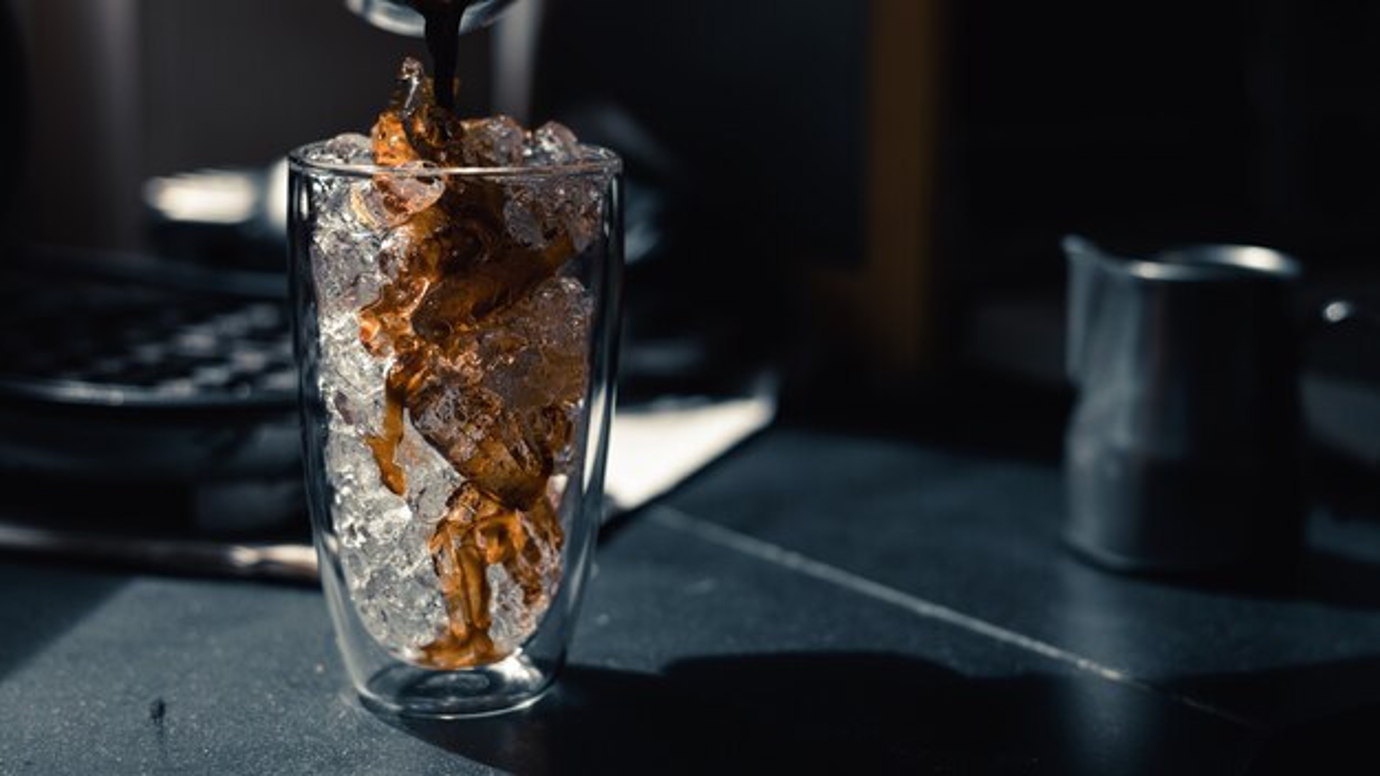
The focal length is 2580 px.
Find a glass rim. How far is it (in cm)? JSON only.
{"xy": [503, 170], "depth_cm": 65.9}
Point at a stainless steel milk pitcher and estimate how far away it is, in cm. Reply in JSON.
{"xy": [1184, 408], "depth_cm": 79.3}
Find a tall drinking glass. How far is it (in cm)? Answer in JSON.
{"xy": [453, 415], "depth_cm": 66.9}
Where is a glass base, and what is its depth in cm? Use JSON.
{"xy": [457, 688], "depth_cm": 70.4}
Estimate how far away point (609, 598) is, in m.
0.790
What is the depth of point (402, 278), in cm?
66.6
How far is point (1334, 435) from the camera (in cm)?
90.9
